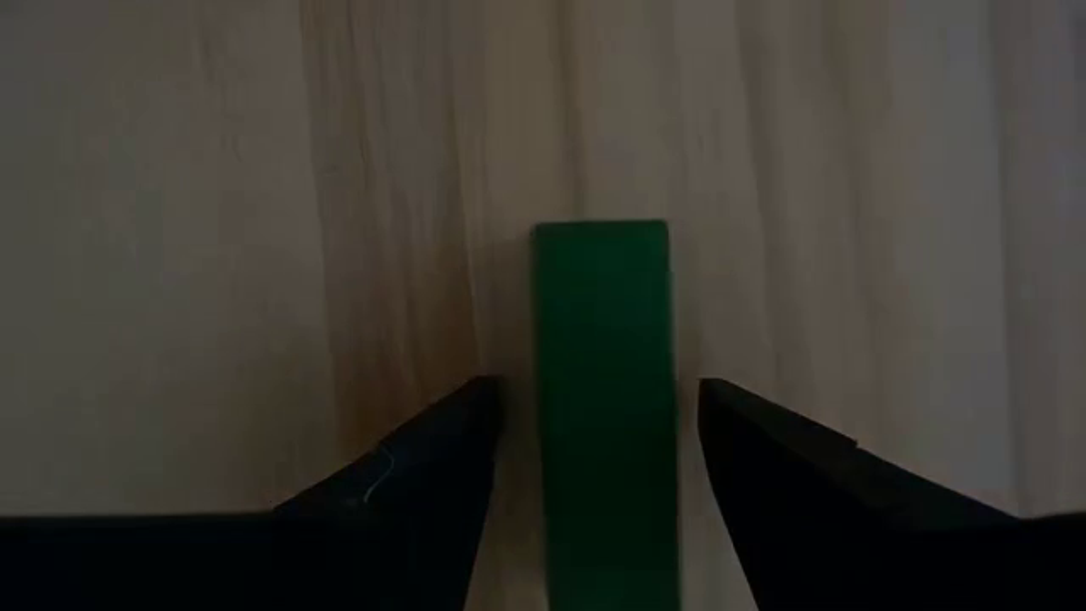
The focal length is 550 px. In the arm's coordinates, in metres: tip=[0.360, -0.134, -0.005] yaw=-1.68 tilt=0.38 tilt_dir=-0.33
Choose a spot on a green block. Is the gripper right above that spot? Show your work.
Green block: pixel (601, 408)
Where the gripper would land: (600, 401)
Offset right in the picture ≈ -0.003 m
Offset up in the picture ≈ 0.002 m
Picture right, in the arm's axes = (cos(yaw), sin(yaw)) = (cos(-1.68), sin(-1.68)) = (-0.109, -0.994)
Picture up, in the arm's axes = (-sin(yaw), cos(yaw)) = (0.994, -0.109)
Move = offset right · picture right + offset up · picture up = -0.003 · (-0.109, -0.994) + 0.002 · (0.994, -0.109) = (0.002, 0.003) m
Goal = tip + move = (0.360, -0.134) + (0.002, 0.003) = (0.362, -0.131) m
Length of the move = √(0.002² + 0.003²) = 0.004 m
Lined up (within 0.02 m)? 0.004 < 0.02, so yes
